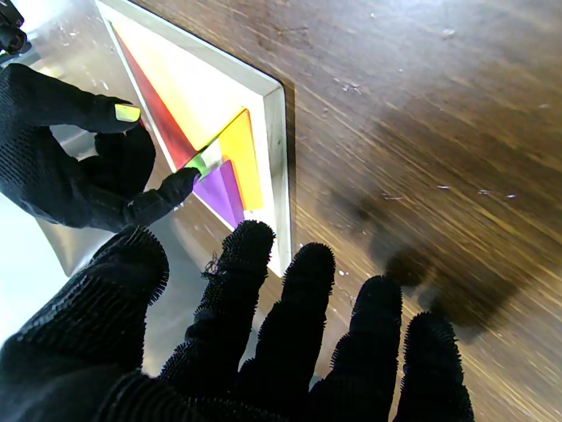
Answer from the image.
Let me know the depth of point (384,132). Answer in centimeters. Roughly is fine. Somewhere near 11 centimeters.
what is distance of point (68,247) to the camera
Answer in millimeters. It's 583 millimeters away.
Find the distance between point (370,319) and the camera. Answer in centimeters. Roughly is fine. Point (370,319) sits about 11 centimeters away.
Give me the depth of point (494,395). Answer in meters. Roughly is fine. Close to 0.15 meters.
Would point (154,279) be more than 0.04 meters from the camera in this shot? yes
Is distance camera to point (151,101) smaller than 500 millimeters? yes
